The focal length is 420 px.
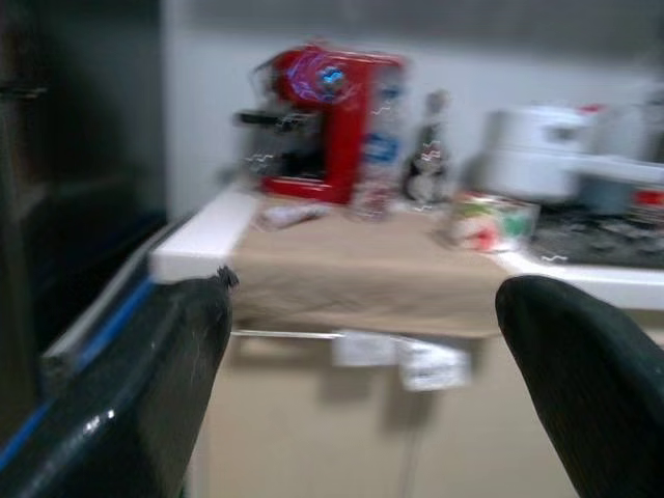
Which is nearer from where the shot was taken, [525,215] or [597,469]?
[597,469]

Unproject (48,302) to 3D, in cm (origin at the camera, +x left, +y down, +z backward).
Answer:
(32.0, 6.0, -46.8)

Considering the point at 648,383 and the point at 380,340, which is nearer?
the point at 648,383

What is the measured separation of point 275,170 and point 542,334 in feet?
2.571

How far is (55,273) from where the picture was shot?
0.481 metres

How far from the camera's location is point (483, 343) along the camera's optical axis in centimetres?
52.8

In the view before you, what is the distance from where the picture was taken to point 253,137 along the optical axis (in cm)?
94.0

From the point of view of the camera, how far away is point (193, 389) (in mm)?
77

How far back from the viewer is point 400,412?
55.0 cm

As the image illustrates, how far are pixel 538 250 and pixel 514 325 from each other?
0.545m

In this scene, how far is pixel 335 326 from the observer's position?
0.476 metres

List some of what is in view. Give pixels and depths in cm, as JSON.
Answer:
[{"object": "red coffee machine", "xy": [330, 125], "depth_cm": 77.5}]

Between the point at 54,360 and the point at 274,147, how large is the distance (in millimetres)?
626

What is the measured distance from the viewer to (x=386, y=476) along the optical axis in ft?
1.911

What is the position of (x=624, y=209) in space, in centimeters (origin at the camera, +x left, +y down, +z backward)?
(-57.2, -7.9, -83.2)

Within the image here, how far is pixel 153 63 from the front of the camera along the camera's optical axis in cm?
80.8

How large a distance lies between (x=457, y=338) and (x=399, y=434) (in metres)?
0.168

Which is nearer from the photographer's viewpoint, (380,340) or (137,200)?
(380,340)
